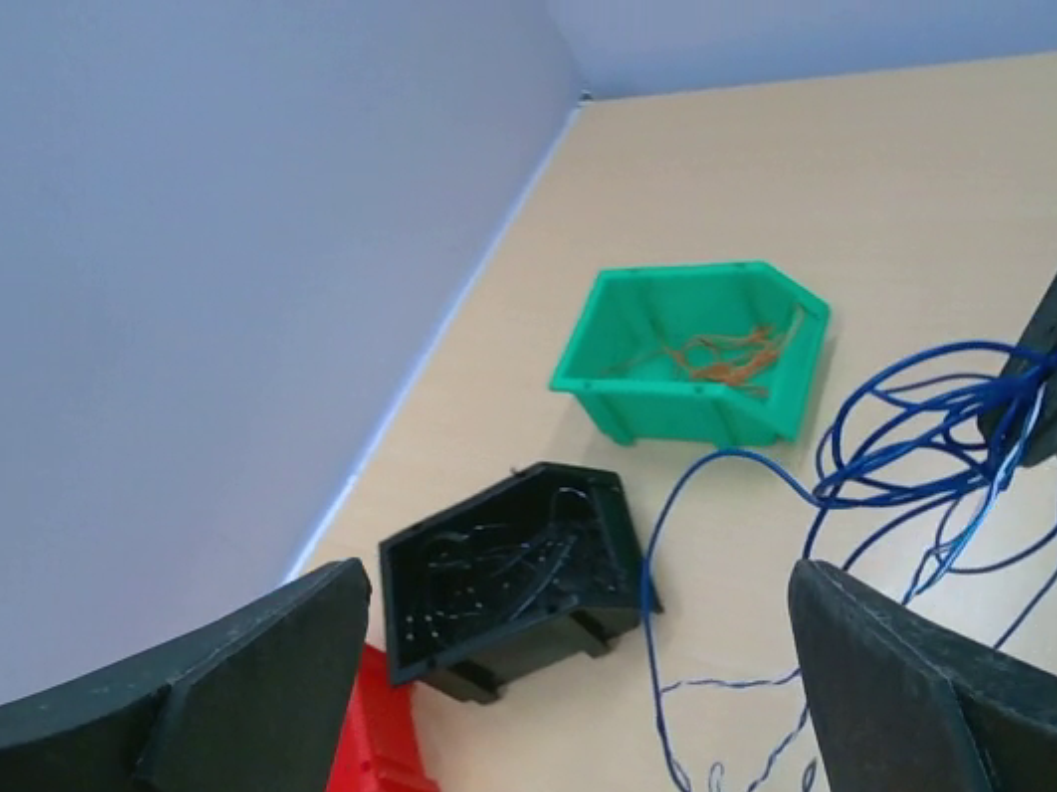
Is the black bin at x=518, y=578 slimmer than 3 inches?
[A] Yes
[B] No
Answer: B
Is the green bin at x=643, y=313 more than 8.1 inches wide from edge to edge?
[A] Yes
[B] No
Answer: B
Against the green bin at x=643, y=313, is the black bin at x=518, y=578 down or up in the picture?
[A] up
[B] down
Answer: B
